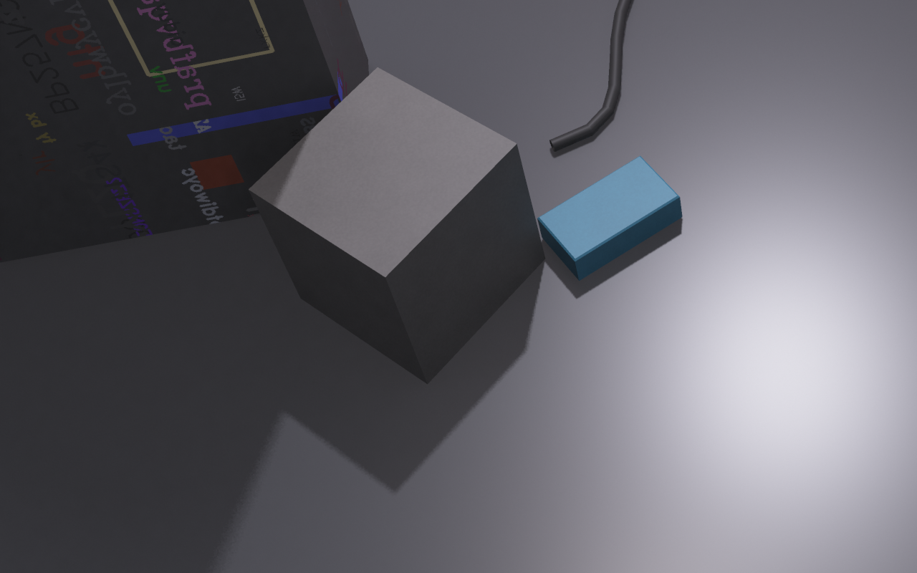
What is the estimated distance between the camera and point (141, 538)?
41.2cm

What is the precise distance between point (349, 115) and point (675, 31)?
119mm

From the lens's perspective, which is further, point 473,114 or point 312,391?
point 473,114

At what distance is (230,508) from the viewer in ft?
1.353

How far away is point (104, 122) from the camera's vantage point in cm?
43.1

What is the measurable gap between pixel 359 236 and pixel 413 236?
0.046 ft

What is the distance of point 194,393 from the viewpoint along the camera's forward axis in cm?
43.6

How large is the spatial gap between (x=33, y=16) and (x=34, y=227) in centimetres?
8.6

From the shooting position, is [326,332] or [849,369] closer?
[849,369]

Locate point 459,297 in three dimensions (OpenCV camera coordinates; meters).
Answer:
(0.000, 0.003, 0.414)

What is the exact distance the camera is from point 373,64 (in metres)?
0.496

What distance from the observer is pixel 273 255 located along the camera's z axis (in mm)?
459

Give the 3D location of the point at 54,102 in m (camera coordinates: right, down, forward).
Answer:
(-0.109, -0.050, 0.423)

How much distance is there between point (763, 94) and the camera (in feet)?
1.506

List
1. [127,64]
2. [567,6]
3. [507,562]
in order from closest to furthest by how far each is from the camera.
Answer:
[507,562] → [127,64] → [567,6]

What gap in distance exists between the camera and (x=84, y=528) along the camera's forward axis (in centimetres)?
41.7

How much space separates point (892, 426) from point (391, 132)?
147mm
